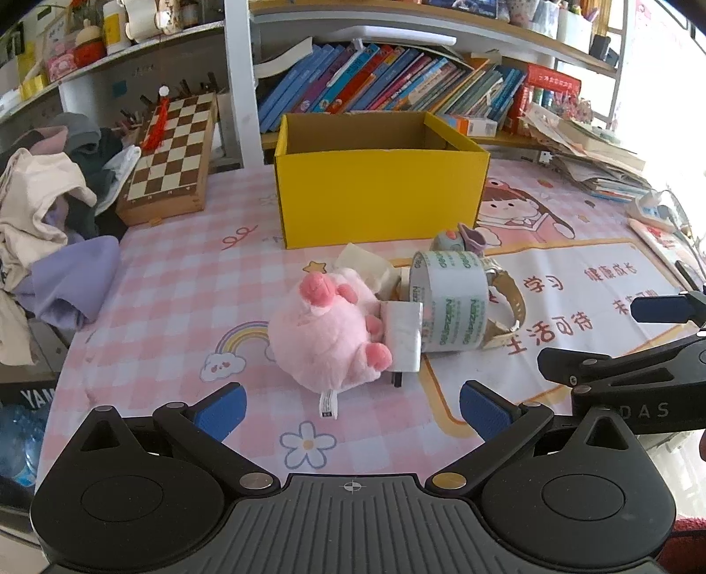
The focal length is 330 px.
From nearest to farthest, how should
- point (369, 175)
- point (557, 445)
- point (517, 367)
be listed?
point (557, 445), point (517, 367), point (369, 175)

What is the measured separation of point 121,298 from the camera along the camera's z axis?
0.323 m

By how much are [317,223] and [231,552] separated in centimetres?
34.9

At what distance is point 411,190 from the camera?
0.347 meters

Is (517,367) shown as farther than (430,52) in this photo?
No

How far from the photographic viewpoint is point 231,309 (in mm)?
314

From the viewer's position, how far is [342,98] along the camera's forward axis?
1.946 ft

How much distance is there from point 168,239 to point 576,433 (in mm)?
484

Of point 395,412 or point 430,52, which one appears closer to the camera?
point 395,412

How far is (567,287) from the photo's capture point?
34.5 centimetres

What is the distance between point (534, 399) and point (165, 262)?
1.424ft

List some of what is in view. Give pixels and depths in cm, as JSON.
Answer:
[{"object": "white charger", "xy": [402, 338], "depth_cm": 23.2}, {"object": "pink plush toy", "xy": [327, 336], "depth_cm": 20.8}, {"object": "open yellow box", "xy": [380, 194], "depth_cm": 34.5}, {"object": "chessboard case", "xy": [172, 159], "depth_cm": 43.7}, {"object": "tape roll", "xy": [450, 300], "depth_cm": 22.6}, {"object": "small grey-purple toy", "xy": [459, 239], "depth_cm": 33.5}]

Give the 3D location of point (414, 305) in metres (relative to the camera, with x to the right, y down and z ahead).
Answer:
(0.043, 0.001, 0.234)

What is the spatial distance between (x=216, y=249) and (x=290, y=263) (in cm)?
10.7

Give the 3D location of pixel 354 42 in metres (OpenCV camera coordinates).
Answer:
(0.001, -0.491, 0.473)

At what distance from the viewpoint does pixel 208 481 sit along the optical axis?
0.056 meters

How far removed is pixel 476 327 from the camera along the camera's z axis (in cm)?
23.3

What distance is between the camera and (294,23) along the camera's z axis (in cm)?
57.9
